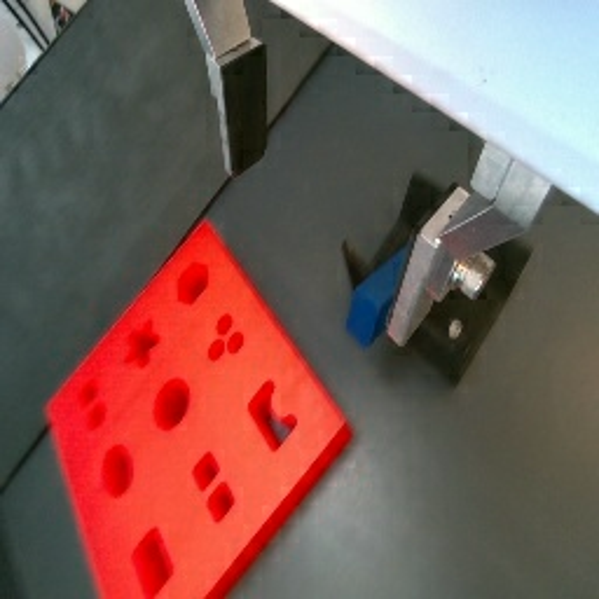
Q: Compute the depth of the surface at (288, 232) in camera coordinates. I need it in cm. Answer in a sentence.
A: The estimated depth of the surface at (288, 232) from the camera is 43.2 cm.
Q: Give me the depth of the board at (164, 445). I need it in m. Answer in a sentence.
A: From the viewpoint of this photo, the board at (164, 445) is 0.338 m away.
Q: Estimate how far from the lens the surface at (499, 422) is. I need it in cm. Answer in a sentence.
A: The estimated depth of the surface at (499, 422) from the camera is 31.0 cm.
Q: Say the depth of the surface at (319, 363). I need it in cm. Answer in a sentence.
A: In camera coordinates, the surface at (319, 363) has a depth of 37.2 cm.
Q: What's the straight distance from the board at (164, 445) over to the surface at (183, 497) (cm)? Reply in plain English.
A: Straight-line distance, the board at (164, 445) to the surface at (183, 497): 4.1 cm.
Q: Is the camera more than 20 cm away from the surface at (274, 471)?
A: yes
